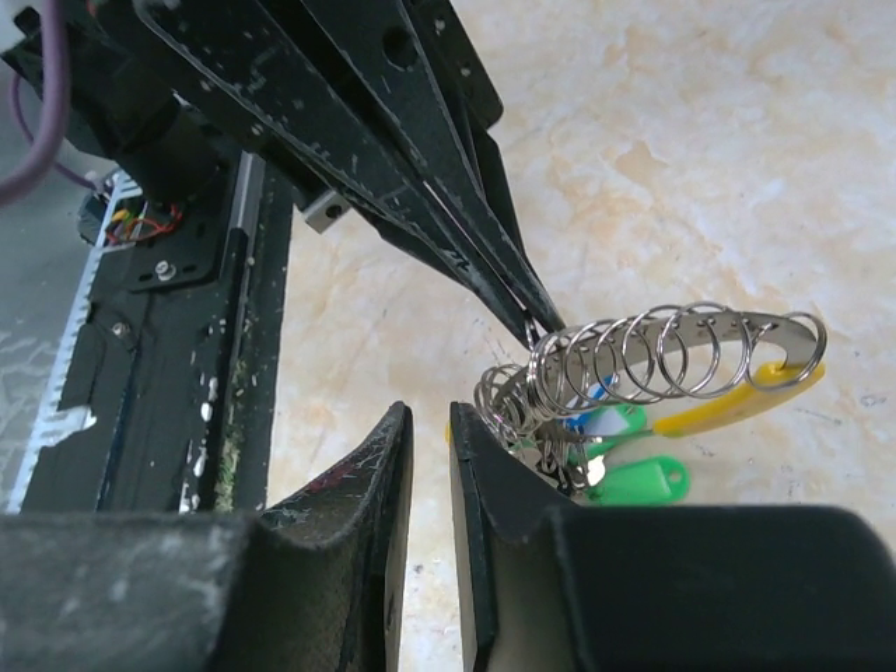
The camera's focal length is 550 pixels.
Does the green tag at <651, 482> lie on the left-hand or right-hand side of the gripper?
I'm going with right.
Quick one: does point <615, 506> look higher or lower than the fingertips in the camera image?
Point <615, 506> is lower in the camera image.
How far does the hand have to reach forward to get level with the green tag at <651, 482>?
Close to 0.033 m.
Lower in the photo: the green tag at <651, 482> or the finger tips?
In the photo, the green tag at <651, 482> appears lower than the finger tips.
